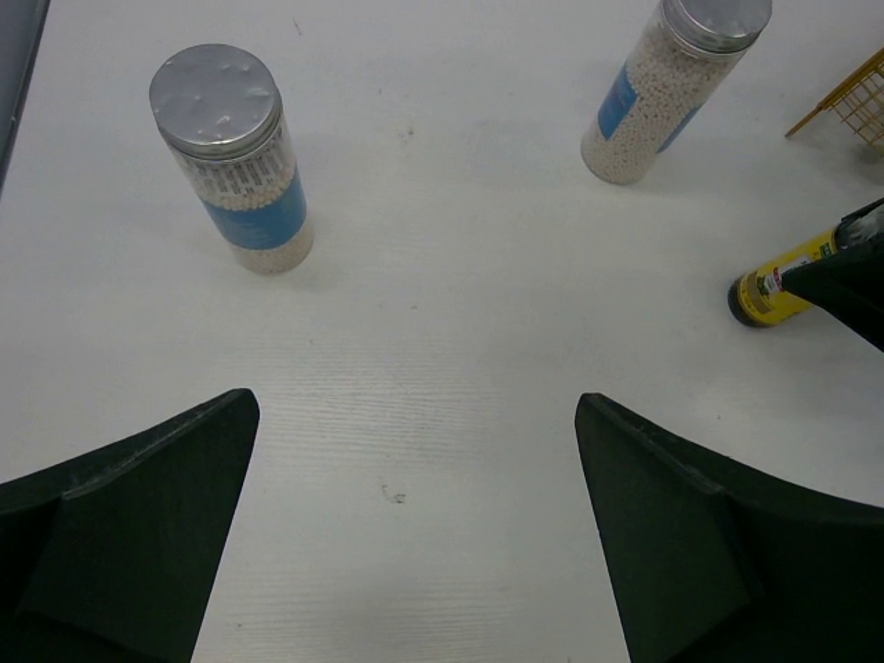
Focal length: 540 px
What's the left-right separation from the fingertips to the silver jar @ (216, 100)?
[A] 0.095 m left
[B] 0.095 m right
A
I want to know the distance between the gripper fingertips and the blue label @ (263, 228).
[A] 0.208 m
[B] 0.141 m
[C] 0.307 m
A
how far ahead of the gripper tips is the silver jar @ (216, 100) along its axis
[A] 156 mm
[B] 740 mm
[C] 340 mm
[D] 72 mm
A
